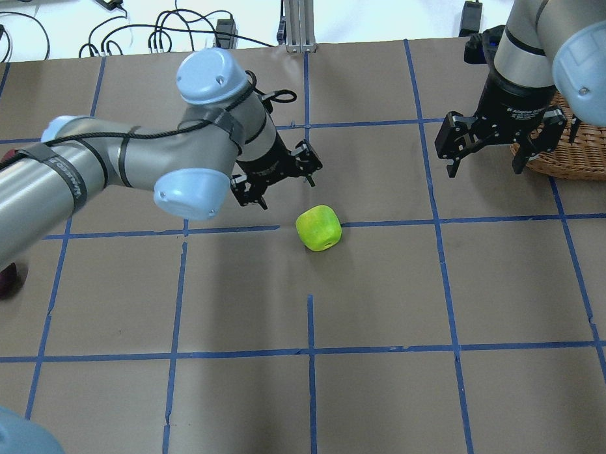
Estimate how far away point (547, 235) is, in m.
0.848
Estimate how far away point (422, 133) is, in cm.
95.6
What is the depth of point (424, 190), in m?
0.903
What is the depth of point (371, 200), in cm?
90.1
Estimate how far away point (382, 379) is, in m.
0.763
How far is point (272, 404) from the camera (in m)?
0.752
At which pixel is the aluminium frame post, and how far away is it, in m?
(300, 34), 1.021 m
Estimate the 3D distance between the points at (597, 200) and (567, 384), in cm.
36.0
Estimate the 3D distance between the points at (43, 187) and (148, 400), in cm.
47.2
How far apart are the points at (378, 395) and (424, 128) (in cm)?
54.8
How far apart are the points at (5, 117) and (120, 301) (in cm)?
55.5
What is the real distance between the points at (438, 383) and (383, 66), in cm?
69.5
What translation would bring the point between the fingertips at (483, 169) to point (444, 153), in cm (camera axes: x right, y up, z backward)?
-7.1, 1.4, 4.9
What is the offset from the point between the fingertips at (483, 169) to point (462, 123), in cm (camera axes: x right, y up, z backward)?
-5.9, 4.5, 8.3
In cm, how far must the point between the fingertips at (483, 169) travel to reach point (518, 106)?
15.4
